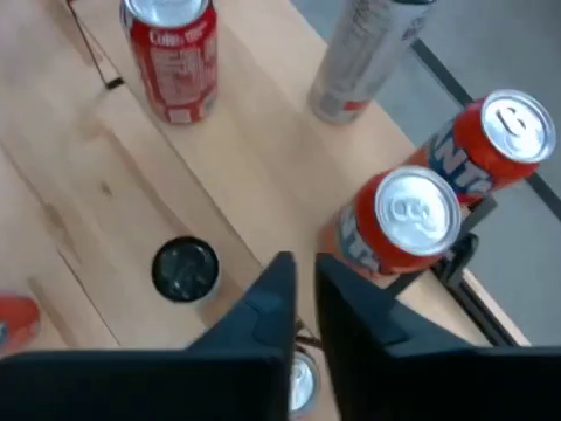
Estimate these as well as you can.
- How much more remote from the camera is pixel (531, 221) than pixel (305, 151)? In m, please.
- 1.176 metres.
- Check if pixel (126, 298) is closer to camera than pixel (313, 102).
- No.
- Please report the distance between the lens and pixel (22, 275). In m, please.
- 0.428 metres.
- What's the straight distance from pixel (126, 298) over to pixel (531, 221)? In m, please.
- 1.628 metres.
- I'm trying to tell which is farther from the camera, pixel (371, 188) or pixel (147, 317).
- Pixel (147, 317).
